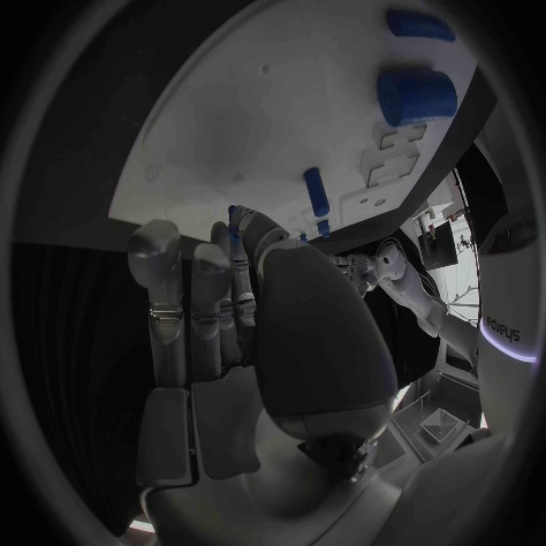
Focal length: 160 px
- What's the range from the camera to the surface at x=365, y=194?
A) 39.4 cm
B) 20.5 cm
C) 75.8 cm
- B
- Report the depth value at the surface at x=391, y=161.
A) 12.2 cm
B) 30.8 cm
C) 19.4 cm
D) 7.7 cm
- A
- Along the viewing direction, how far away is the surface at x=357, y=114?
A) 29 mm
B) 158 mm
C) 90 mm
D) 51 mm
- C
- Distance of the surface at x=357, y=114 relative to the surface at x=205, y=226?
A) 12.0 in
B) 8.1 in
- B
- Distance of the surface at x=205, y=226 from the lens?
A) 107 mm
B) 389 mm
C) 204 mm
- C
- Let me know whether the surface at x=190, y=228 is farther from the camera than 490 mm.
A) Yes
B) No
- B
